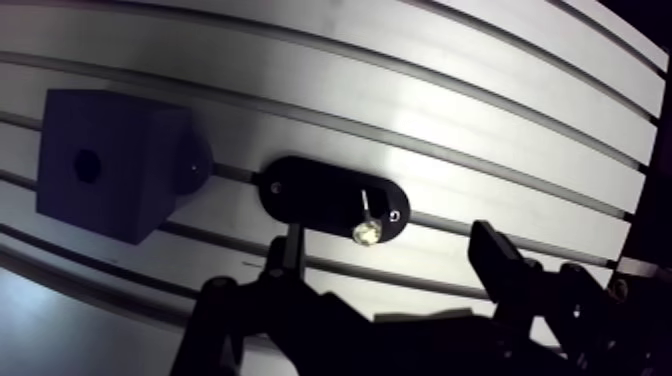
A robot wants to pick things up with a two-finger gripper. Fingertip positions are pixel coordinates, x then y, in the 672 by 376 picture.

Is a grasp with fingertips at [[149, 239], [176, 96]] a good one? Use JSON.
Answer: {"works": true}

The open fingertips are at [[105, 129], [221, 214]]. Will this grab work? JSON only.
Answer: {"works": false, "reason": "finger_hits_object"}

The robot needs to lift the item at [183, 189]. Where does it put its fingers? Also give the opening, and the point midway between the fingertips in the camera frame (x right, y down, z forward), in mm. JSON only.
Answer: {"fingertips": [[153, 238], [167, 96]], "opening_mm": 87, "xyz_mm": [-97, -13, 213]}

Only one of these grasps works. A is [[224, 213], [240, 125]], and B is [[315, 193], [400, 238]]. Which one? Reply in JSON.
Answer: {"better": "B", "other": "misses"}

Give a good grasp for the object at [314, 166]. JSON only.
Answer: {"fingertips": [[342, 258], [373, 169]]}

